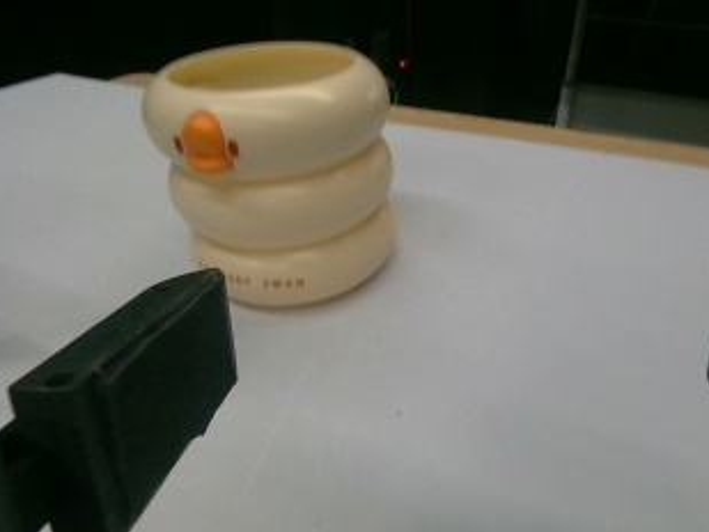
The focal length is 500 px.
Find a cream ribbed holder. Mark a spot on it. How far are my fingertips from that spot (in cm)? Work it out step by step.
Where the fingertips would meet: at (469, 304), depth ≈ 11.2 cm
Cream ribbed holder: at (265, 111), depth ≈ 17.7 cm
Forward = object depth - fingertip depth = 17.7 - 11.2 = 6.5 cm
Right of the fingertips ≈ -6.8 cm
Down from the fingertips ≈ -6.5 cm
Total distance = √(forward² + right² + down²) = √(6.5² + (-6.8)² + (-6.5)²) = 11.4 cm
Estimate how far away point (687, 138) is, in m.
1.51
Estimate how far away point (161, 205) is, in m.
0.32
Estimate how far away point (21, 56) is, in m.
1.12
